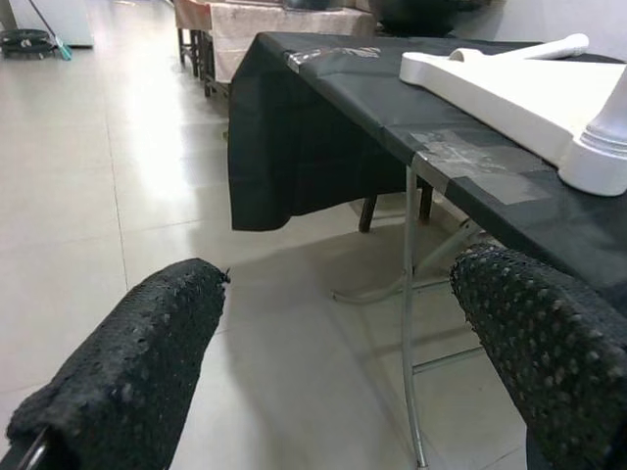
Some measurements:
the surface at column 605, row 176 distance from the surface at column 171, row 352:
36.7 cm
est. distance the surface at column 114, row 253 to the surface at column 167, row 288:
126.4 cm
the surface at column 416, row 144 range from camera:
40.3 cm
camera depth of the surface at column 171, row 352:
7.2 cm
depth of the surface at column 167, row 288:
7.8 cm
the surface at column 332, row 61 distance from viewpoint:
62.2 cm
